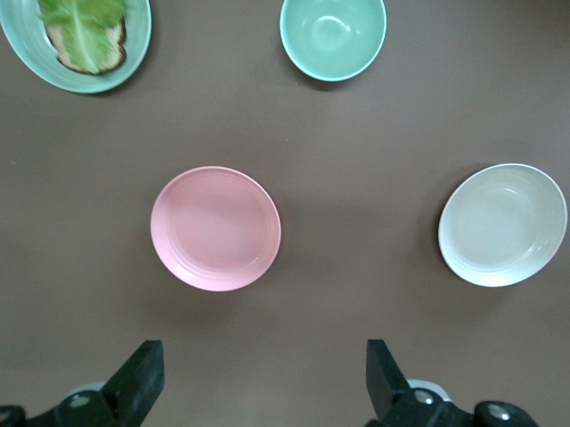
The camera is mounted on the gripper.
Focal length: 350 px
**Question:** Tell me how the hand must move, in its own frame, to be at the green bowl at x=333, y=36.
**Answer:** Right by 7.3 cm / up by 28.4 cm / forward by 33.4 cm.

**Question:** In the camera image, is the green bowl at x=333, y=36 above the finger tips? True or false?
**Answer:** True.

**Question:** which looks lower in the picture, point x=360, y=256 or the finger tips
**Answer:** The finger tips.

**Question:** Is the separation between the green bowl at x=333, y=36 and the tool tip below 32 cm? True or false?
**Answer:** False.

